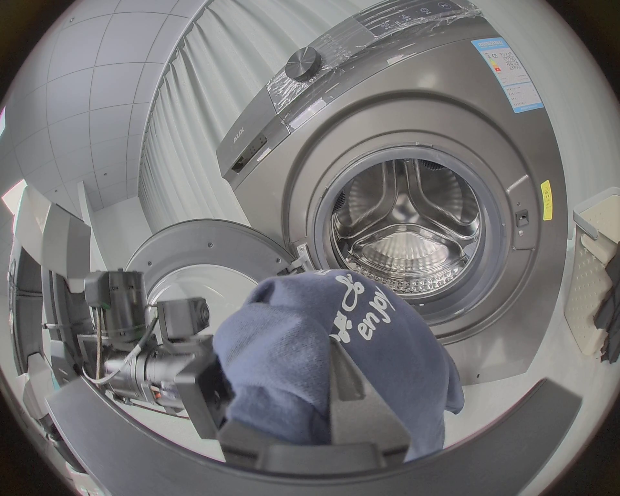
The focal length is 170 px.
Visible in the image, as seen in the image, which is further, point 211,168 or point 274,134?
point 211,168

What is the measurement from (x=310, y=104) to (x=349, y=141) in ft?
0.274

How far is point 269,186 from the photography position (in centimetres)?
31.5

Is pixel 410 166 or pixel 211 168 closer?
pixel 410 166

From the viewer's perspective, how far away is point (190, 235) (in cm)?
26.3

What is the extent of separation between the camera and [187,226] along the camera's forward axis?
264 mm

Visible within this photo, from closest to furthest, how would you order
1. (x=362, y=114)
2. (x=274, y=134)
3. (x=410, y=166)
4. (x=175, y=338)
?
1. (x=175, y=338)
2. (x=362, y=114)
3. (x=274, y=134)
4. (x=410, y=166)

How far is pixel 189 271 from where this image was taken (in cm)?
26.5

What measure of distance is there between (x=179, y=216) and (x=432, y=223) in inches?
95.09

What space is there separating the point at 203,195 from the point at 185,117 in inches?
31.00

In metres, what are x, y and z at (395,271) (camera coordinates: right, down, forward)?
(0.295, 0.084, 0.542)

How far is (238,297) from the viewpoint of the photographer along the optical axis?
0.293 metres

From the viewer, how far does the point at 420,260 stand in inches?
19.55

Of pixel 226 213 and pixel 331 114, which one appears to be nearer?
pixel 331 114

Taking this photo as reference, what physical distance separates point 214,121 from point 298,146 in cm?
119.2

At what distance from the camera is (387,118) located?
178mm

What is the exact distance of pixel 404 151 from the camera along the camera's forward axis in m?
0.185

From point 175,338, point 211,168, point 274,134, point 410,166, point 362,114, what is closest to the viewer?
point 175,338

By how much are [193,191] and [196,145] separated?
443 millimetres

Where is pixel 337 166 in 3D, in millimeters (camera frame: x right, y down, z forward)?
(42, -126, 246)

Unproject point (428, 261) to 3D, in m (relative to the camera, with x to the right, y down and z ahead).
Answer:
(0.388, 0.046, 0.482)

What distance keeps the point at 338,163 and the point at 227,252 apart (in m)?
0.243

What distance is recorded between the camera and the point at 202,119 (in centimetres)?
95.4
